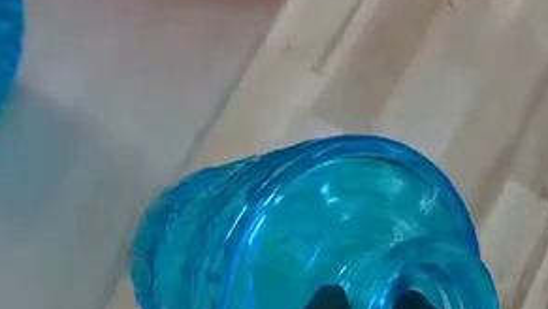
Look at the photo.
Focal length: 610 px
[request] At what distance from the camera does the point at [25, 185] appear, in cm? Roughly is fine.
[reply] 19
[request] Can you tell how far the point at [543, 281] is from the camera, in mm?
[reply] 361
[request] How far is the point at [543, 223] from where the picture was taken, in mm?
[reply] 369
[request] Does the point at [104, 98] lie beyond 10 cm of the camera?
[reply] Yes
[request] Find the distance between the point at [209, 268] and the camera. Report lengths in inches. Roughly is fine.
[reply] 4
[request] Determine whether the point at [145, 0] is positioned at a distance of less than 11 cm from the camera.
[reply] No
